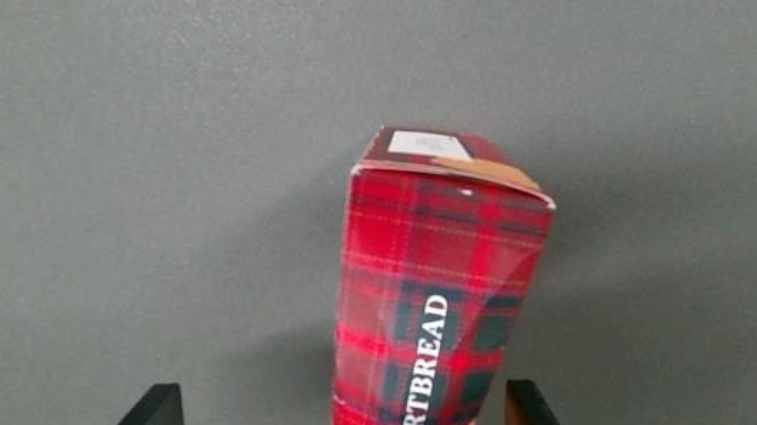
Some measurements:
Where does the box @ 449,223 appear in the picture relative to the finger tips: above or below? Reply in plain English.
The box @ 449,223 appears above the finger tips in the picture.
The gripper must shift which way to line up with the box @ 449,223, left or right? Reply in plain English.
The side of the gripper that the box @ 449,223 is on is the right.
